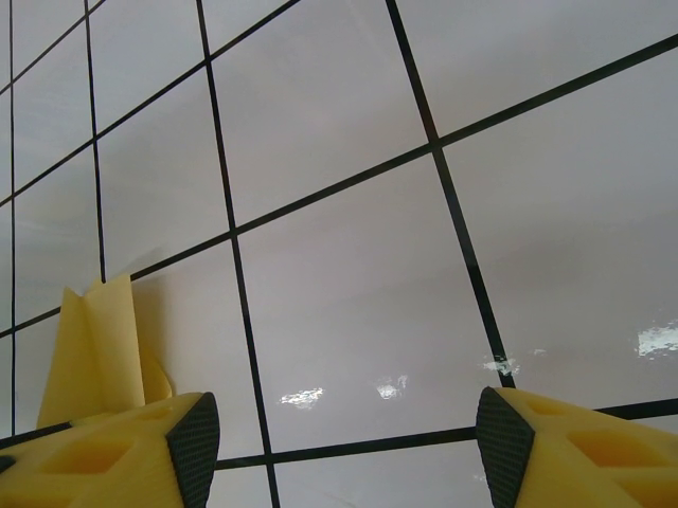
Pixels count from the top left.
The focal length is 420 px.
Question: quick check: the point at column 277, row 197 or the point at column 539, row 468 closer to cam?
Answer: the point at column 539, row 468

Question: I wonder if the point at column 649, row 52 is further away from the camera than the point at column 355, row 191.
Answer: no

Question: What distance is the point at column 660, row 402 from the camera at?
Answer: 11.4 centimetres

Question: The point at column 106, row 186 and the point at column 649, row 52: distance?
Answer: 26.8 centimetres

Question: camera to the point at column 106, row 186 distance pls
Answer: 25.2 centimetres

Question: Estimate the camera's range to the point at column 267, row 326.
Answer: 18.1 centimetres

